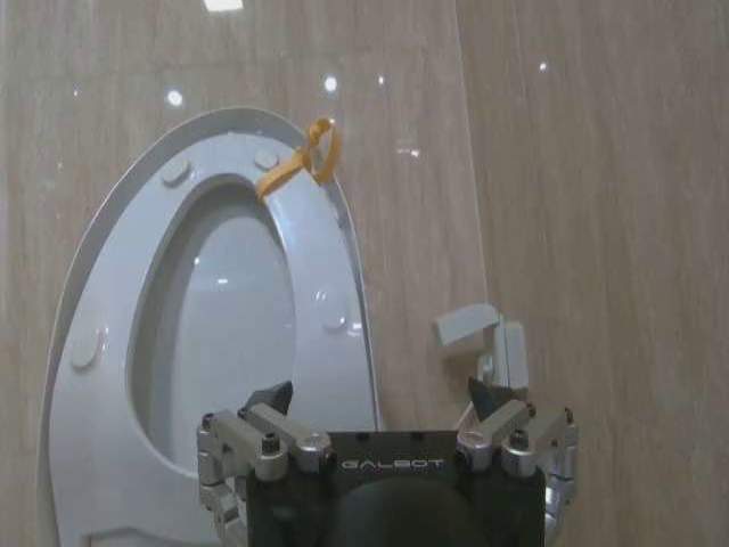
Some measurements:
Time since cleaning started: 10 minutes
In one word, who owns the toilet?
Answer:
Unknown
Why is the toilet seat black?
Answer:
The toilet seat isn't black; it's white.
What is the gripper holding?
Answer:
Nothing that can be seen
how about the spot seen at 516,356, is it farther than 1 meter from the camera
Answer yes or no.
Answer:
no
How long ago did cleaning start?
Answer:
Cleaning started 10 minutes ago.
